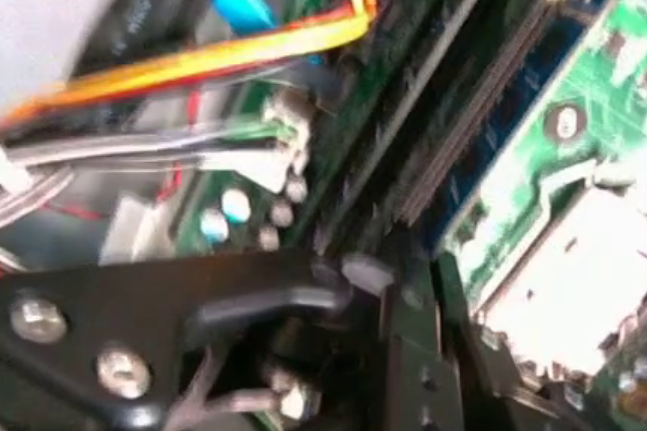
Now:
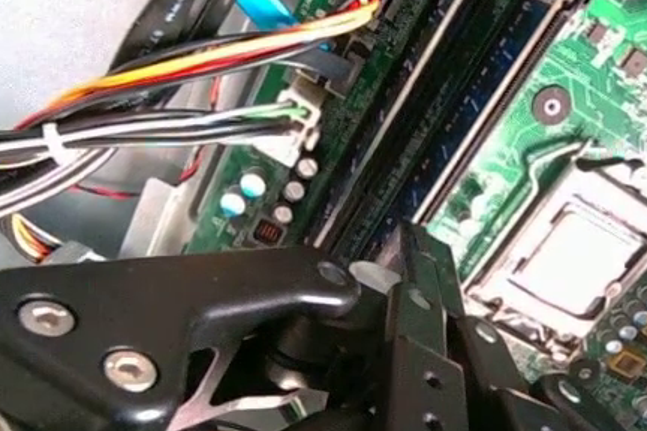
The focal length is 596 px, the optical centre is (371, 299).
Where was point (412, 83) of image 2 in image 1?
[413, 99]
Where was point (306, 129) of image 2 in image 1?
[293, 151]
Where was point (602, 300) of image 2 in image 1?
[616, 336]
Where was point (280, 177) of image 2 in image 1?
[266, 201]
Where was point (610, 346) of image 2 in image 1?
[623, 385]
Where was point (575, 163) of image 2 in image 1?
[590, 188]
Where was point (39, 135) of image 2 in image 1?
out of view
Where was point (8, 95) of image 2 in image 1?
out of view
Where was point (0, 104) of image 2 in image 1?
out of view
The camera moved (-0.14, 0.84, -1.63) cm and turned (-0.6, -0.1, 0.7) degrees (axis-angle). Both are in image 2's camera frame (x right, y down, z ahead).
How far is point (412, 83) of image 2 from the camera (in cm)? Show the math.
Match in image 1: (413, 99)
Lens distortion: small
Corrected for the turn = (413, 99) rotated by (0.6, 0.1, -0.7) degrees = (412, 91)
Parallax in y = 91 − 83 = 8 px, too small to triangulate
Depth ≈ 16.1 cm
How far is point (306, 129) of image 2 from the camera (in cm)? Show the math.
Match in image 1: (293, 151)
Lens distortion: small
Corrected for the turn = (293, 151) rotated by (0.6, 0.1, -0.7) degrees = (292, 145)
Parallax in y = 145 − 129 = 16 px
Pixels from centre = 145 − 299 = -154 px
Depth = (focal length × move down − pixels from centre × move ahead) / parallax = (596 × 0.84 − (-154) × (-1.63)) / 16 = (500.64 − 251.02) / 16 = 249.62 / 16 = 15.6 cm
